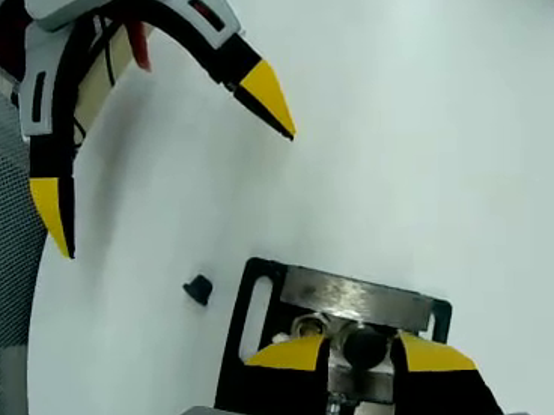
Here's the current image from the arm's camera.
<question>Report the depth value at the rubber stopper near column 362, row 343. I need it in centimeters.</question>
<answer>Roughly 12.5 cm</answer>
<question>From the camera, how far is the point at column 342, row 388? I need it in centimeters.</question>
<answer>Roughly 13.8 cm</answer>
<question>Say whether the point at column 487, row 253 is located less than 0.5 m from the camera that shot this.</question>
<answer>Yes</answer>
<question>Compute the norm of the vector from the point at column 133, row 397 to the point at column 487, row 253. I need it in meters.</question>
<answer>Roughly 0.277 m</answer>
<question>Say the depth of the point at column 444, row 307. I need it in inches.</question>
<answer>Roughly 7.0 in</answer>
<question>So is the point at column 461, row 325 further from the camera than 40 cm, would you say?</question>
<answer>No</answer>
